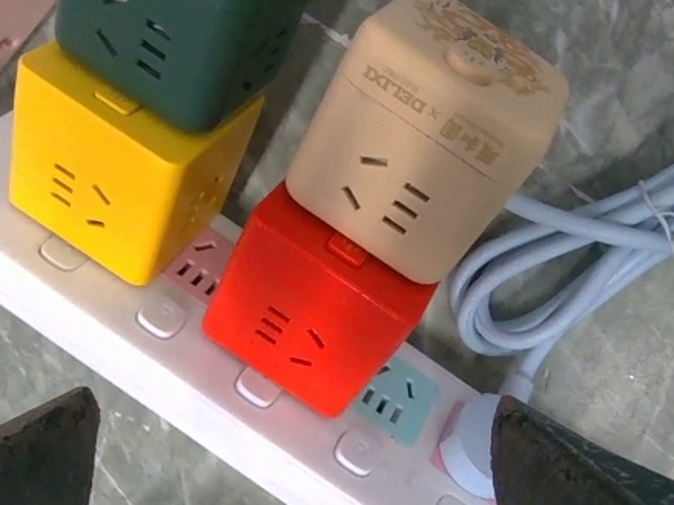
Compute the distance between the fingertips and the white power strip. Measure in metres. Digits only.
0.084
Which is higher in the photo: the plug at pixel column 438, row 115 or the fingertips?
the plug at pixel column 438, row 115
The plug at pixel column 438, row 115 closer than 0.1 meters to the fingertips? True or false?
true
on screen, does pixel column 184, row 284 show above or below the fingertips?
above
